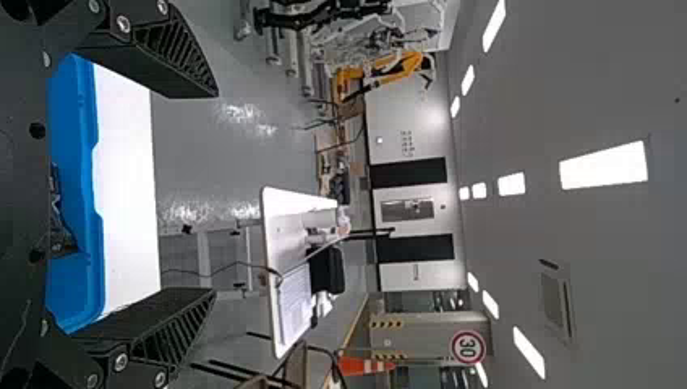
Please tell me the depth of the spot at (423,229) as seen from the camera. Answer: 7.4 meters
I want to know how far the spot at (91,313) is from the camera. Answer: 0.4 meters
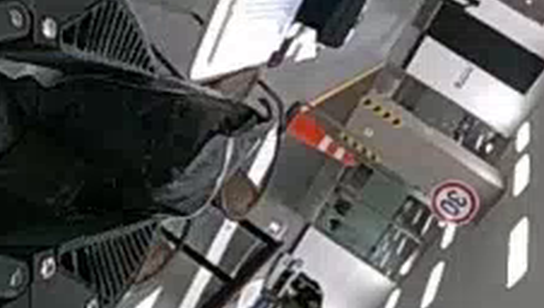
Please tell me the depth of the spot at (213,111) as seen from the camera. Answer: 0.2 meters
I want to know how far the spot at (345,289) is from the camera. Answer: 9.0 meters
